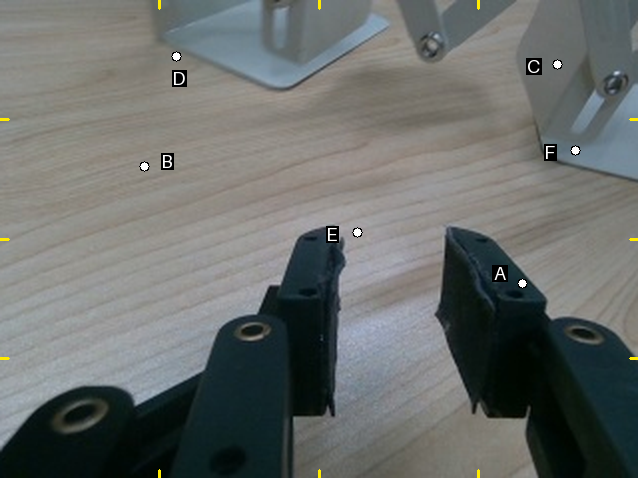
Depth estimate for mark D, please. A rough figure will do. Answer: Approx. 24 centimetres
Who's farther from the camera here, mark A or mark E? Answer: Mark E
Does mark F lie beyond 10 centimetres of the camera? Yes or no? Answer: Yes
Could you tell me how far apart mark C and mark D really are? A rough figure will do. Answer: Approx. 20 centimetres
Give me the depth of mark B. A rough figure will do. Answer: Approx. 18 centimetres
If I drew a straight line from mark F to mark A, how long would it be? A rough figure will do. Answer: Approx. 18 centimetres
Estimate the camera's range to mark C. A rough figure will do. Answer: Approx. 20 centimetres
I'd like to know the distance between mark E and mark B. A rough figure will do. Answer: Approx. 9 centimetres
